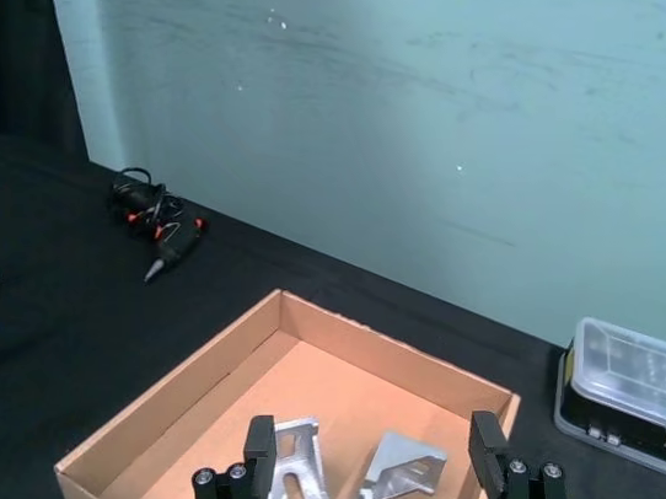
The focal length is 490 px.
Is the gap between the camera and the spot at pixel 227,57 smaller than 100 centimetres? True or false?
true

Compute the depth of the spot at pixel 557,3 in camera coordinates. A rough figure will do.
56 centimetres

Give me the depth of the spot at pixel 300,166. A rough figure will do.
84 centimetres

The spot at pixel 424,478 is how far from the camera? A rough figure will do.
29 centimetres

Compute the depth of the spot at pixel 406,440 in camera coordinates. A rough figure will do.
29 centimetres

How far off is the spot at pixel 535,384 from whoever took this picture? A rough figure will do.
40 centimetres

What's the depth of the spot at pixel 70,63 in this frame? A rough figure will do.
92 centimetres

